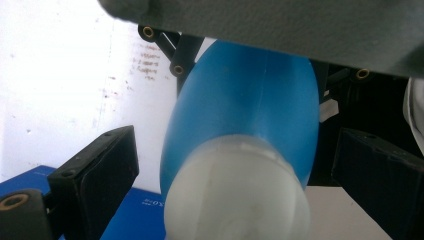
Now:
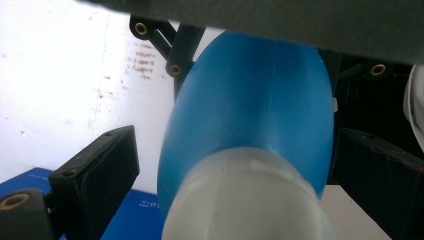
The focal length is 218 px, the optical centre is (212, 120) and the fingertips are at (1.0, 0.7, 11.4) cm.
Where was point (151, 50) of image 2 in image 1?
[155, 51]
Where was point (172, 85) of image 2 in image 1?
[175, 84]
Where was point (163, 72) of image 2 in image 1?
[167, 73]
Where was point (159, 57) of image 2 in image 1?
[163, 58]
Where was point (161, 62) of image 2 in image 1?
[165, 63]
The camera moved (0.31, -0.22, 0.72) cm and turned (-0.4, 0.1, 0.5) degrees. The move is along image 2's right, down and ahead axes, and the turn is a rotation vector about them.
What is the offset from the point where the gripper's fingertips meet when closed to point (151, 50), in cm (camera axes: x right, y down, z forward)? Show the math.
Match in image 1: (155, 51)
Lens distortion: small
Corrected for the turn = (155, 51) rotated by (0.4, -0.1, -0.5) degrees = (154, 50)
Parallax in x = 154 - 151 = 3 px, too small to triangulate
Depth ~ 32.4 cm
Right of the camera = (x - centre x) * depth / focal length = (151 - 212) * 32.4 / 218 = -9.1 cm
Down from the camera = (y - centre y) * depth / focal length = (50 - 120) * 32.4 / 218 = -10.4 cm
Offset = (right, down, depth) - fingertips = (-9.1, -10.4, 32.4) - (1.0, 0.7, 11.4) = (-10.1, -11.1, 21.0) cm
Between the fingers? no
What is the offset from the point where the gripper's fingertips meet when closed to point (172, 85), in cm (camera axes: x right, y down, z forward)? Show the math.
Match in image 1: (175, 84)
Lens distortion: small
Corrected for the turn = (175, 84) rotated by (0.4, -0.1, -0.5) degrees = (174, 83)
Parallax in x = 174 - 172 = 2 px, too small to triangulate
Depth ~ 33.2 cm
Right of the camera = (x - centre x) * depth / focal length = (172 - 212) * 33.2 / 218 = -6.1 cm
Down from the camera = (y - centre y) * depth / focal length = (85 - 120) * 33.2 / 218 = -5.3 cm
Offset = (right, down, depth) - fingertips = (-6.1, -5.3, 33.2) - (1.0, 0.7, 11.4) = (-7.1, -6.0, 21.8) cm
Between the fingers? no
